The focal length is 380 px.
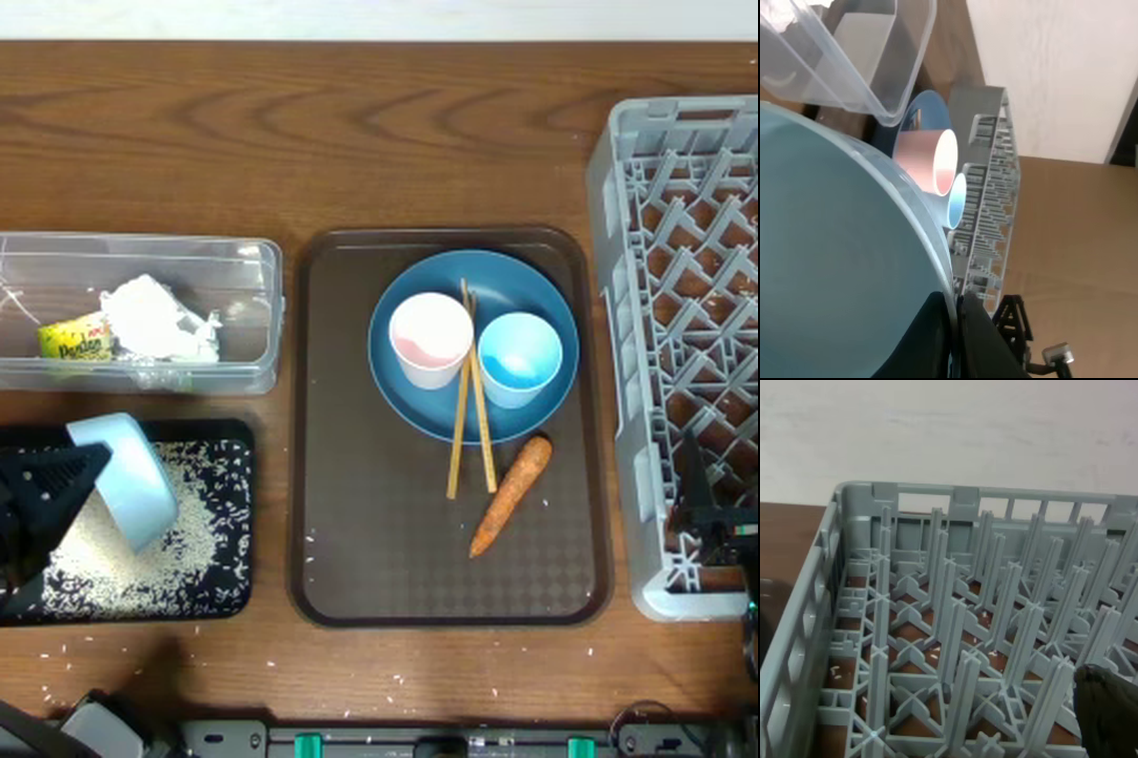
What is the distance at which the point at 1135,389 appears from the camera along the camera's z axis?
546mm

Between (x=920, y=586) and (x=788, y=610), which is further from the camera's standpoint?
(x=920, y=586)

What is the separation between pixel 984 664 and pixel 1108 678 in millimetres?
244

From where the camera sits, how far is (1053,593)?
17.21 inches

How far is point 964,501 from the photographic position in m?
0.44

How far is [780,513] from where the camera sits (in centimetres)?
55.1

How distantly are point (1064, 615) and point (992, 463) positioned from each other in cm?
30.3

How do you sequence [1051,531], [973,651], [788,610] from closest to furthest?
1. [788,610]
2. [973,651]
3. [1051,531]

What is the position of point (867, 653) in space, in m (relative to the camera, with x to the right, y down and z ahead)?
(-0.070, 0.073, 0.320)

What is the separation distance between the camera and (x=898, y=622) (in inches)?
14.11

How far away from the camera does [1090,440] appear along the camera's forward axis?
1.882ft

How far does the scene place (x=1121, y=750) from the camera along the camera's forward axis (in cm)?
8.8

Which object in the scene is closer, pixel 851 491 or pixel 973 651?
pixel 973 651

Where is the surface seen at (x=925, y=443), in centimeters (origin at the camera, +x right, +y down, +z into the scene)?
(-3.5, -18.5, 55.4)

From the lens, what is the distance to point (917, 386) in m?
0.52

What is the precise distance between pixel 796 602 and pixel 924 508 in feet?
0.88

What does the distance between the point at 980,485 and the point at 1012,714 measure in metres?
0.38

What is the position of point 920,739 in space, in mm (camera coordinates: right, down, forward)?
(-19, 113, 252)

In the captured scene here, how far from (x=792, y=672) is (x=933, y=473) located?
42.5 centimetres

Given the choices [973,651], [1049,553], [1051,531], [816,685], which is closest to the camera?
[816,685]

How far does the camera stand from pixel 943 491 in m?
0.44

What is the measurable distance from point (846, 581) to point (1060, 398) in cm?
38.6

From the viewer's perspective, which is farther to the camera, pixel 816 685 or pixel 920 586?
pixel 920 586
